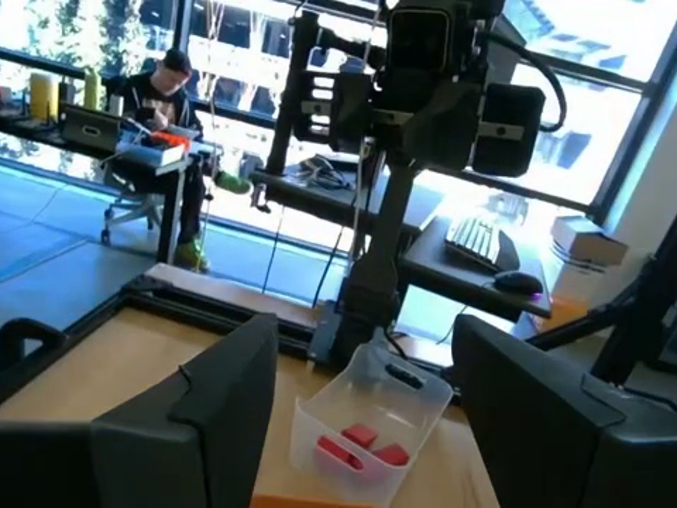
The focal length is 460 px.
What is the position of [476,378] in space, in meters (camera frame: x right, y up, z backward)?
(0.027, -0.025, -0.091)

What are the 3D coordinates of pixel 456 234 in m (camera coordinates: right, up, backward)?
(0.325, 0.052, -1.279)

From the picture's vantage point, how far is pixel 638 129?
3262 millimetres

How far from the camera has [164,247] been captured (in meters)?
2.392

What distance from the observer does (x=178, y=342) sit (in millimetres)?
665

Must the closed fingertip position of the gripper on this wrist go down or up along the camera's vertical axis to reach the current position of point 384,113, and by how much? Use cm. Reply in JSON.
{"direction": "up", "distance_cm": 13.7}

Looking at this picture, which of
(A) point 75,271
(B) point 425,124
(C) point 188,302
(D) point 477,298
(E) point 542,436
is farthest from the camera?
(A) point 75,271

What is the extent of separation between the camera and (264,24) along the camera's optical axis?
10.626 feet

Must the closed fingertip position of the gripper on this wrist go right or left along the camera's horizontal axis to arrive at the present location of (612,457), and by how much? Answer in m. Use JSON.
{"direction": "right", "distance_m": 0.027}

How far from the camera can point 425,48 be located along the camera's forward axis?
0.356m

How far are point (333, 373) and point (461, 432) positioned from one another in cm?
20.2

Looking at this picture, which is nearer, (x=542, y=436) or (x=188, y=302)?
(x=542, y=436)

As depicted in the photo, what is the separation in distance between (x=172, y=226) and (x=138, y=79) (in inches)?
44.39

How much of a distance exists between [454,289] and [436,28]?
30.62 inches

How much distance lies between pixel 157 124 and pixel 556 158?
2.787 meters

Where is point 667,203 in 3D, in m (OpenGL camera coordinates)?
(2.153, 0.327, -3.049)

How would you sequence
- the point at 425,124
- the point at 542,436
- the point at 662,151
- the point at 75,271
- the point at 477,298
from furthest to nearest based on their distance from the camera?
the point at 662,151, the point at 75,271, the point at 477,298, the point at 425,124, the point at 542,436

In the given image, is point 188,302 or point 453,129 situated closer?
point 453,129

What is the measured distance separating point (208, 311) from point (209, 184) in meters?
1.992

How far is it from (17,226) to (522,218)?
3.533 meters

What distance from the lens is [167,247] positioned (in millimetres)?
2389

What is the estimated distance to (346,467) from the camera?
47.1 cm

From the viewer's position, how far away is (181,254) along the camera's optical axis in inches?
105.51

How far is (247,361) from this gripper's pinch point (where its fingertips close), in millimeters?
38

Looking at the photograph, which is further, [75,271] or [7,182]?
[7,182]

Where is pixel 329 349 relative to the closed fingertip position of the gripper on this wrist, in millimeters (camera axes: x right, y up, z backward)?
(-21, -127, -593)

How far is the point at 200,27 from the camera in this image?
10.721ft
